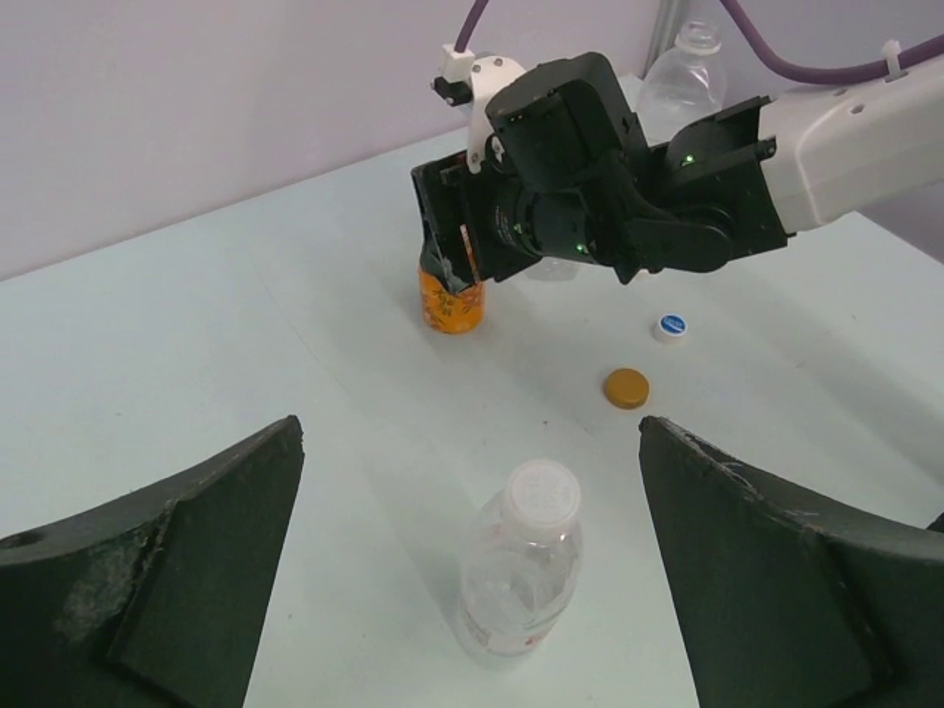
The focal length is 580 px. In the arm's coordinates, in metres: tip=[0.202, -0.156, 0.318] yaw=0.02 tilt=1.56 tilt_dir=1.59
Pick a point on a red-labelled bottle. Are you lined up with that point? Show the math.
Red-labelled bottle: pixel (519, 577)
Where the gripper would land if it went straight down: (468, 670)
Offset right in the picture ≈ 0.025 m
Offset up in the picture ≈ 0.011 m
Picture right, in the arm's axes = (cos(yaw), sin(yaw)) = (cos(0.02), sin(0.02)) = (1.000, 0.020)
Picture up, in the arm's axes = (-sin(yaw), cos(yaw)) = (-0.020, 1.000)
Move = offset right × picture right + offset up × picture up = 0.025 × (1.000, 0.020) + 0.011 × (-0.020, 1.000) = (0.025, 0.011) m
Target = tip + move = (0.202, -0.156) + (0.025, 0.011) = (0.227, -0.145) m
Distance to move = √(0.025² + 0.011²) = 0.027 m
Lined up (within 0.02 m)? 0.027 ≥ 0.02, so no
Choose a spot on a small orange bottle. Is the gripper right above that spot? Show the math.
Small orange bottle: pixel (453, 309)
Where the gripper would land if it went straight down: (468, 670)
Offset right in the picture ≈ -0.016 m
Offset up in the picture ≈ 0.301 m
Picture right, in the arm's axes = (cos(yaw), sin(yaw)) = (cos(0.02), sin(0.02)) = (1.000, 0.020)
Picture up, in the arm's axes = (-sin(yaw), cos(yaw)) = (-0.020, 1.000)
Move = offset right × picture right + offset up × picture up = -0.016 × (1.000, 0.020) + 0.301 × (-0.020, 1.000) = (-0.022, 0.301) m
Target = tip + move = (0.202, -0.156) + (-0.022, 0.301) = (0.180, 0.145) m
Distance to move = √((-0.022)² + 0.301²) = 0.302 m
Lined up (within 0.02 m)? 0.302 ≥ 0.02, so no
